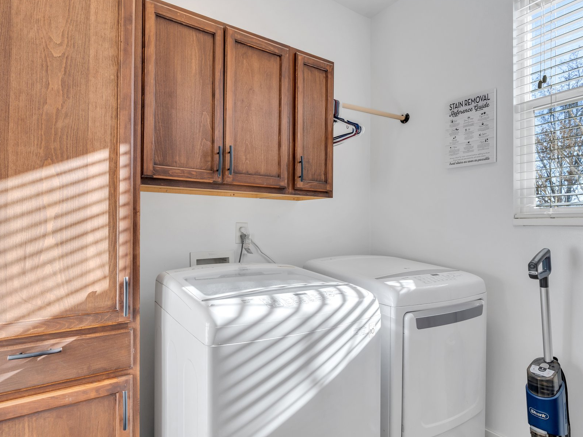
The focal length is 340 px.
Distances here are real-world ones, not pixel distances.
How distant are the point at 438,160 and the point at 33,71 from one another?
6.63 feet

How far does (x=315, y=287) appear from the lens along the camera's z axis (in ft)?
4.28

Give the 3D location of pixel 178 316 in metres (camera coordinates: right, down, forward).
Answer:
(-0.39, 0.34, 1.14)

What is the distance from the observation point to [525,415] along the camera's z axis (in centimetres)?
175

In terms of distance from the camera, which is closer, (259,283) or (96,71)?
(96,71)

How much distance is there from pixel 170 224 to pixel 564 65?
1.99 meters

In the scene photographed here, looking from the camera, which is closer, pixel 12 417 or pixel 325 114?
pixel 12 417

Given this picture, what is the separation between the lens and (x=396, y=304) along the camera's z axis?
4.64 feet

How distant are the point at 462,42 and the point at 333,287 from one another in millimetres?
1646

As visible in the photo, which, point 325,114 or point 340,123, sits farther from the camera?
point 340,123

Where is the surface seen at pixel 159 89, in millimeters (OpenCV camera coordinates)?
(-504, -487, 1260)

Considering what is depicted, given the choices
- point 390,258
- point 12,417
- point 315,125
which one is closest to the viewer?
point 12,417

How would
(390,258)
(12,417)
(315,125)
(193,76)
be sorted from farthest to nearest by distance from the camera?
(390,258)
(315,125)
(193,76)
(12,417)

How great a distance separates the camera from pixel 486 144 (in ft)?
6.33

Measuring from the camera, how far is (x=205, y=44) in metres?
1.38

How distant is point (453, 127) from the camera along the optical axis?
207 cm

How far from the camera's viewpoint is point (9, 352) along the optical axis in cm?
83

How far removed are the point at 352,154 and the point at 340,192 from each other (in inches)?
11.6

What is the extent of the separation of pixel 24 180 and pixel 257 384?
2.87 ft

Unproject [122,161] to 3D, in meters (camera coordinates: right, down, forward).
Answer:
(-0.52, -0.17, 1.01)

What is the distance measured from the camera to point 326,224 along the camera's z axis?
7.50 feet

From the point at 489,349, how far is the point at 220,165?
170cm

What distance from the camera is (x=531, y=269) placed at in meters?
1.50
